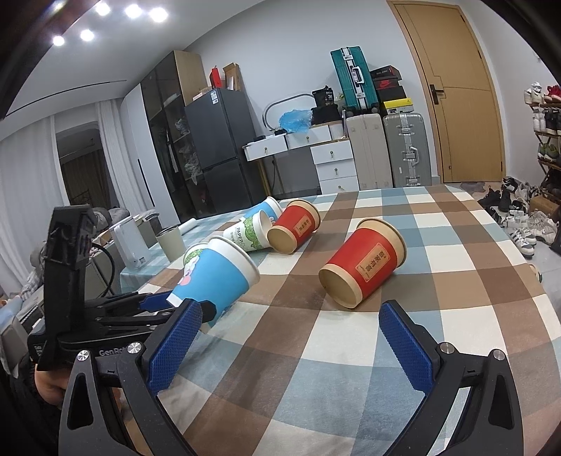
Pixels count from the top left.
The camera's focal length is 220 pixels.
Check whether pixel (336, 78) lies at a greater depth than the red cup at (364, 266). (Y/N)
Y
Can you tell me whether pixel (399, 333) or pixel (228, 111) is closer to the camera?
pixel (399, 333)
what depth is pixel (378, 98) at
1.5 m
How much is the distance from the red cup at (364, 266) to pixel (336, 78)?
2.5 m
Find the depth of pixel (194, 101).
2.0 m
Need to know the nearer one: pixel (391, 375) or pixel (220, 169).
pixel (391, 375)
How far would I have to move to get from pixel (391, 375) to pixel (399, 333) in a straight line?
0.1 m
